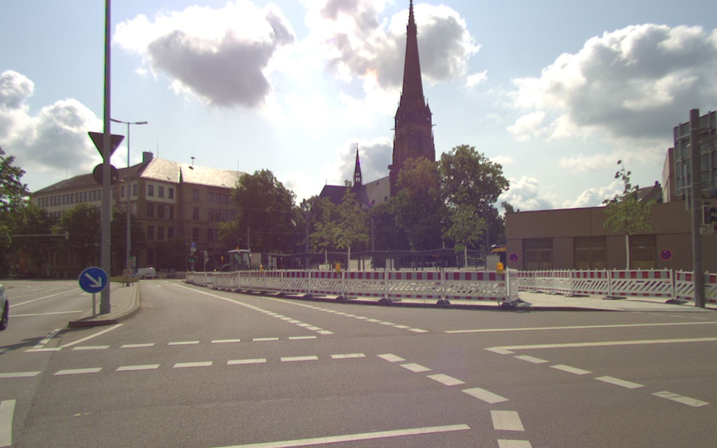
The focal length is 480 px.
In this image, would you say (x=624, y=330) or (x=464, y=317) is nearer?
(x=624, y=330)

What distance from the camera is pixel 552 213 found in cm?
2944

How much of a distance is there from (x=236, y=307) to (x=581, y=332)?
11.0m

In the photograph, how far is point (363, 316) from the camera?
12.7 meters

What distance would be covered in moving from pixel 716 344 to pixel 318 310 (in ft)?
33.2

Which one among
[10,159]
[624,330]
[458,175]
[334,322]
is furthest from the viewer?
[458,175]

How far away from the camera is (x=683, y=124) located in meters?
16.3

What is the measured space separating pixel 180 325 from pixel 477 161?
70847mm

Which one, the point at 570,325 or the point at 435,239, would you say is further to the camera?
the point at 435,239

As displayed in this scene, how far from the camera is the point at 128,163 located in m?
37.6

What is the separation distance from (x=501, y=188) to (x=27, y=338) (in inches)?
2803

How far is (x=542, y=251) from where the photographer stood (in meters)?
29.9

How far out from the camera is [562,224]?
95.5ft

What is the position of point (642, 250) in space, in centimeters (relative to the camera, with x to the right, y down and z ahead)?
(1626, 146, 2711)

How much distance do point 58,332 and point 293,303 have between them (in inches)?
367

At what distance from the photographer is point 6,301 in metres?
11.0

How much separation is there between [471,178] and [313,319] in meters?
70.9

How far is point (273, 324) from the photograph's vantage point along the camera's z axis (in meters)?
11.0

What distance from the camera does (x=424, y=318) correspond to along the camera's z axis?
1196 cm

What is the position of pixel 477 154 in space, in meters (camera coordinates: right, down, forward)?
(19.53, -11.10, 78.97)

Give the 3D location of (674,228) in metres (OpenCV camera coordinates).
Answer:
(17.41, 0.26, 26.10)

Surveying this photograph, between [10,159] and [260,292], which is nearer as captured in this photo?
[260,292]

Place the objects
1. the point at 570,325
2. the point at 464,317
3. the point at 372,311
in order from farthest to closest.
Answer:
the point at 372,311
the point at 464,317
the point at 570,325
